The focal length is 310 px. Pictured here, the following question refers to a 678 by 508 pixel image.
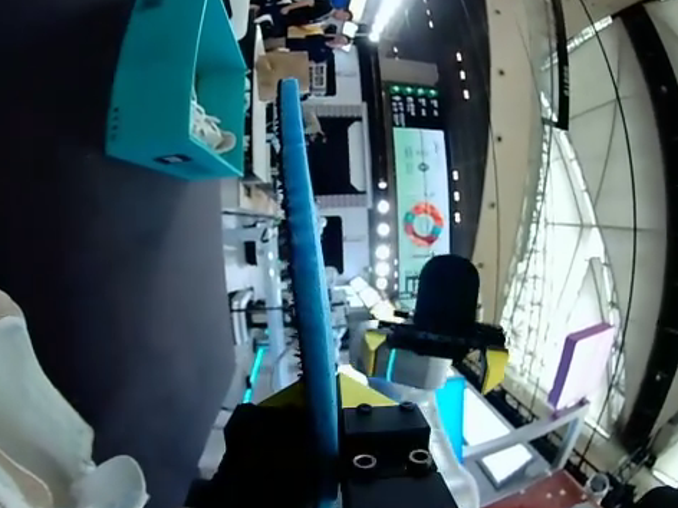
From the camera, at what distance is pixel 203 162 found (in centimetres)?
48.2

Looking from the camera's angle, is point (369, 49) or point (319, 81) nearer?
point (319, 81)

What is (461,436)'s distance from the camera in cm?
134.8

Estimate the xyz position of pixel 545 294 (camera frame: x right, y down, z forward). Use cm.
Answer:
(390.8, 75.4, 476.3)

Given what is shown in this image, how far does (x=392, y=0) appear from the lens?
518.0cm

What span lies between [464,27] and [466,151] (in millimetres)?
3062

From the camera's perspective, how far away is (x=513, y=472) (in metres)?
2.055

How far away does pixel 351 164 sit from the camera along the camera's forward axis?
671.3cm

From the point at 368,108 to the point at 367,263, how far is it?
11.869 ft

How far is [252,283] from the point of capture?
419.7 cm

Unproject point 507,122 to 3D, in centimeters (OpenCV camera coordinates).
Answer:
(340.9, -264.3, 502.6)

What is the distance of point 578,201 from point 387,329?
19.122 ft

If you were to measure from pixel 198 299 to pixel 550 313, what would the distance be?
5829 millimetres

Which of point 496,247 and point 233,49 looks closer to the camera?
point 233,49

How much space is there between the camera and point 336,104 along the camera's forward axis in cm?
648.5

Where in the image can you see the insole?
(305,267)

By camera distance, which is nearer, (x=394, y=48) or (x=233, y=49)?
(x=233, y=49)

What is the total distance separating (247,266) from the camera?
416.4 centimetres
